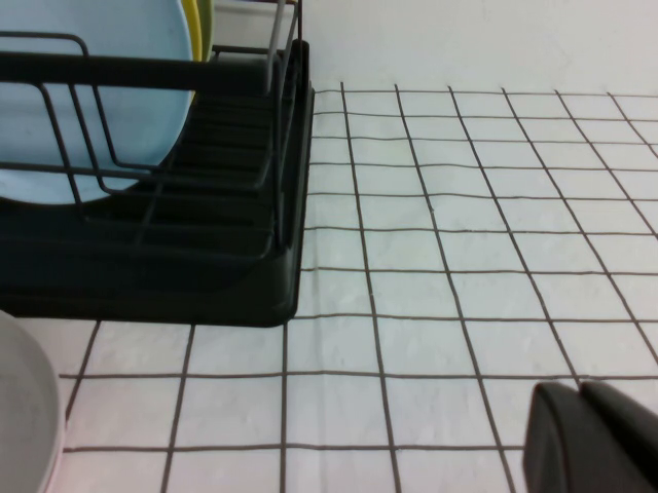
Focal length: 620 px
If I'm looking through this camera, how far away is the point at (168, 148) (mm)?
Approx. 395 mm.
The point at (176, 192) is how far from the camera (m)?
Approx. 0.408 m.
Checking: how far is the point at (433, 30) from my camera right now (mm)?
Approx. 570 mm.
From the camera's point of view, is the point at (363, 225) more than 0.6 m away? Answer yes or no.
No.
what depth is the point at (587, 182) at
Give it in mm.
Approx. 491 mm.
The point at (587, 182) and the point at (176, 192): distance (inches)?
Approx. 12.4 in.
